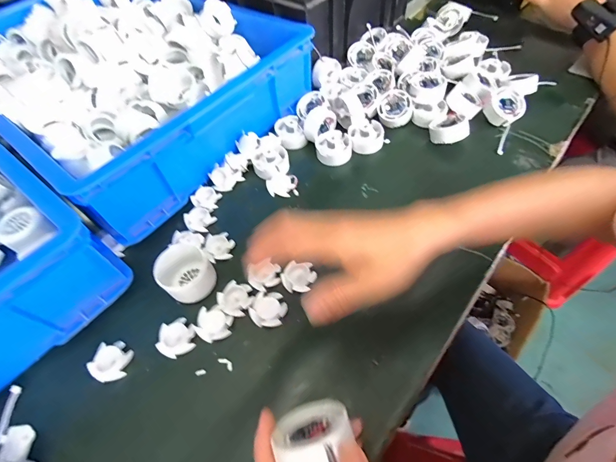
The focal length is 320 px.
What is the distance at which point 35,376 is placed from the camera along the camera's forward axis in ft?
1.125

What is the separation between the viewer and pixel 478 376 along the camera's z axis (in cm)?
50.7

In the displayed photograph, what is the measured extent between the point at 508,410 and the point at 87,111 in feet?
2.496

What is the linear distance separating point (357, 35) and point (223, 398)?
675 millimetres

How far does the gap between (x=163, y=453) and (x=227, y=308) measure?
0.145 meters

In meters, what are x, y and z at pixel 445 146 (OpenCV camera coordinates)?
(0.216, -0.132, 0.508)

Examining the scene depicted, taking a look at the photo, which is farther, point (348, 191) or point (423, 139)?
point (423, 139)

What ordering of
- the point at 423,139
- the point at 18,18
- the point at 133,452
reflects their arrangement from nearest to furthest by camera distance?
1. the point at 133,452
2. the point at 423,139
3. the point at 18,18

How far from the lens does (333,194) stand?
46.9 centimetres

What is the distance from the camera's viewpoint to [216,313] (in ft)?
1.228

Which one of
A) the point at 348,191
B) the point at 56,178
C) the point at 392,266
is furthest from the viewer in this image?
the point at 348,191

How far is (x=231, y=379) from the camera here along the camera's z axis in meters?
0.344

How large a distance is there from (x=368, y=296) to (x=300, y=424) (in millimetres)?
101

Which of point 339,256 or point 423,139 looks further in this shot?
point 423,139

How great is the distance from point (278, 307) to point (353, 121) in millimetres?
318

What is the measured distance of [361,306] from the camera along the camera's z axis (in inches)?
9.67

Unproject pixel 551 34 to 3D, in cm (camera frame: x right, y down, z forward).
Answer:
(48.5, -39.2, 64.5)

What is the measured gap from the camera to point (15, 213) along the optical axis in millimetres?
421

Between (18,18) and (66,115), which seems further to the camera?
(18,18)

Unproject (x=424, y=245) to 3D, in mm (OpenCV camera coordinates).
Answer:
(89, 12, 248)

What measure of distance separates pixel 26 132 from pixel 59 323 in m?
0.258

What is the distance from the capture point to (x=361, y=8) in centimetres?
62.2

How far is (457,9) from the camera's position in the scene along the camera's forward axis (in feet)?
2.155
